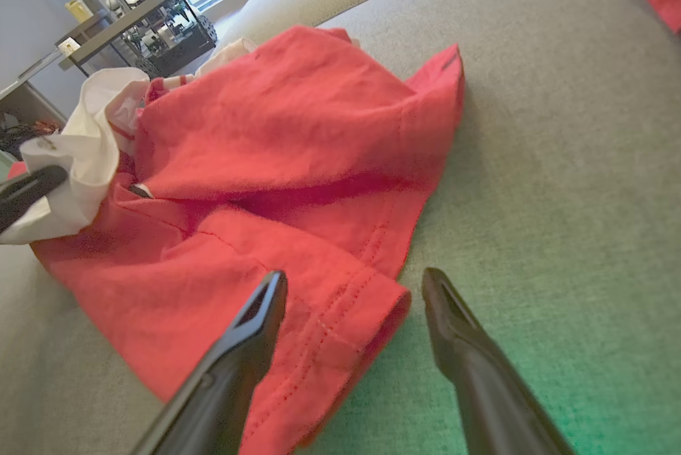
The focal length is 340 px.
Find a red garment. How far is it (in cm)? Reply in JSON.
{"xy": [291, 148], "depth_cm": 13.6}
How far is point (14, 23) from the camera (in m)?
2.20
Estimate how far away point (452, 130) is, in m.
0.11
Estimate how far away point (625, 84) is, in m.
0.12
